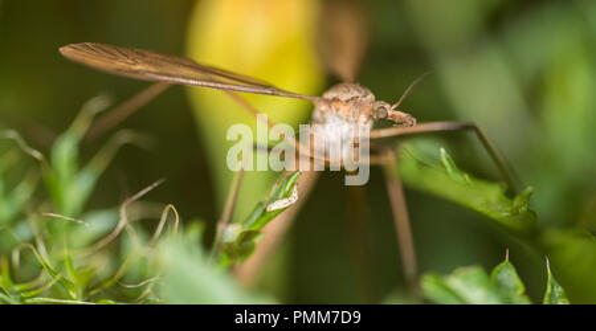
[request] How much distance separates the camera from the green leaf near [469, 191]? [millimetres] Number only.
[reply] 57
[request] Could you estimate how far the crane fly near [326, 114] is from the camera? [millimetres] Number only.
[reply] 71
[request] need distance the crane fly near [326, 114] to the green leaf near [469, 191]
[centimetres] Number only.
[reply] 1.7
